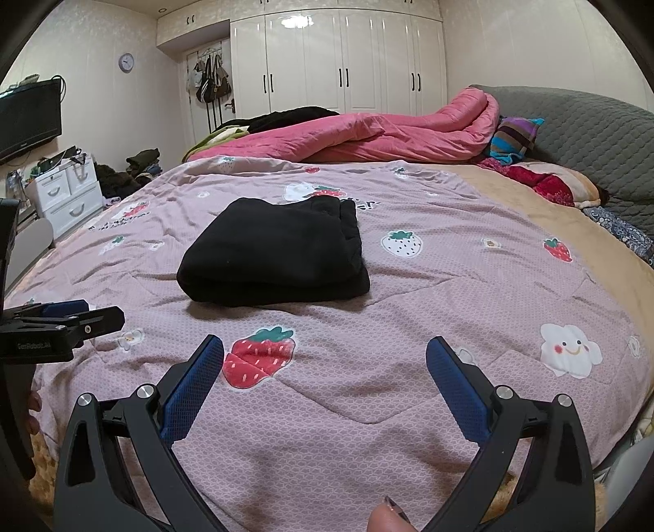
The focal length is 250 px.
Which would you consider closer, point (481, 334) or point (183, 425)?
point (183, 425)

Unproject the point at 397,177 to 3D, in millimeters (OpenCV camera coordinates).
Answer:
(200, -254, 644)

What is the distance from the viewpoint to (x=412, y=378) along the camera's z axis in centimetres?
15.2

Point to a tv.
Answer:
[29, 119]

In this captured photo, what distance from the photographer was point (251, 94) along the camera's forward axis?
214.2 cm

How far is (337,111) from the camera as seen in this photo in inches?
90.83

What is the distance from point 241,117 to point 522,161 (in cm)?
263.3

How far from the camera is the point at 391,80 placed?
2.070 metres

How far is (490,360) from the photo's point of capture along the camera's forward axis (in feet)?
0.504

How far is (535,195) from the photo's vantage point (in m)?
0.638

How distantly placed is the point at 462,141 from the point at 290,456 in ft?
4.441

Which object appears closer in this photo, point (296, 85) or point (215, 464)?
point (215, 464)

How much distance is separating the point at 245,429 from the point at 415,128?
1.299 m

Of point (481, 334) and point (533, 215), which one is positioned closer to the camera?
point (481, 334)

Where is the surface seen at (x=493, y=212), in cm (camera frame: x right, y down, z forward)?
(33.3, -11.2, 40.6)

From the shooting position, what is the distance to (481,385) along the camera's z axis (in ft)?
0.224

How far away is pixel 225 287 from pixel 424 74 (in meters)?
3.036

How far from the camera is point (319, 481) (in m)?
0.105
